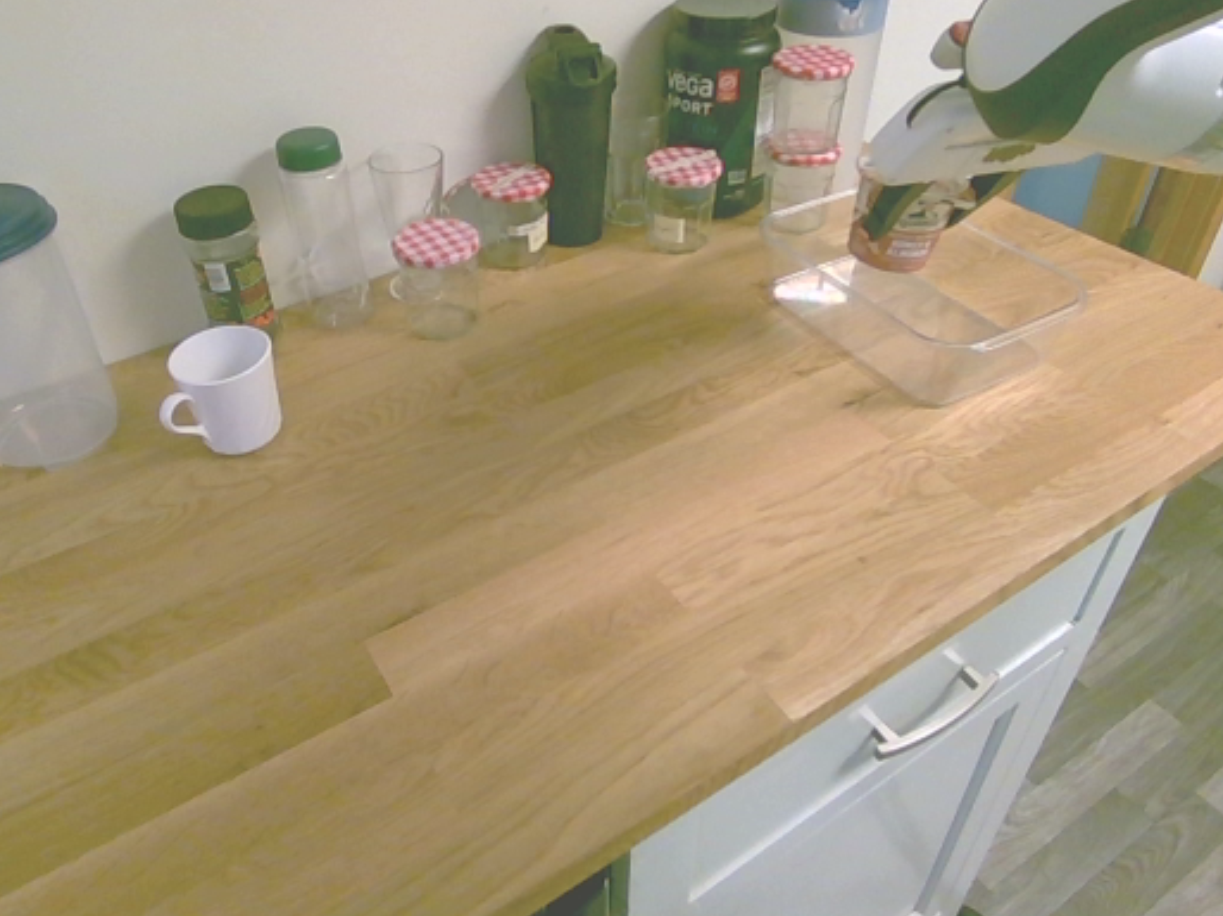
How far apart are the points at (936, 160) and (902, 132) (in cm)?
3.6
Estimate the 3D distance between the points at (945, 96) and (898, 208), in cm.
13.4
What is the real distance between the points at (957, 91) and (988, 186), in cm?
16.7
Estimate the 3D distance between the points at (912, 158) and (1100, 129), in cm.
15.9
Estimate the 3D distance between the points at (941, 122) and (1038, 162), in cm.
14.1
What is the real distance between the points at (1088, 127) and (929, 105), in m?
0.139
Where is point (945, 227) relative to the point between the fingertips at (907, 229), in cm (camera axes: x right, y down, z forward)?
3.2, -0.2, -0.1
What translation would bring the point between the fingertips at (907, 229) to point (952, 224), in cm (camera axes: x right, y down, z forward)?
3.5, -0.3, -0.9
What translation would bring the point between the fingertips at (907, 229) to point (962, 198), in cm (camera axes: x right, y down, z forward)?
3.6, -2.2, -2.3
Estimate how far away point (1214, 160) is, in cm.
51.4
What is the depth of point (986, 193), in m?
0.755
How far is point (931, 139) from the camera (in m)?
0.637
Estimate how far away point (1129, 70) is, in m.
0.469
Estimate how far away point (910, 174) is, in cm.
67.4
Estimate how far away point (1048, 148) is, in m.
0.695
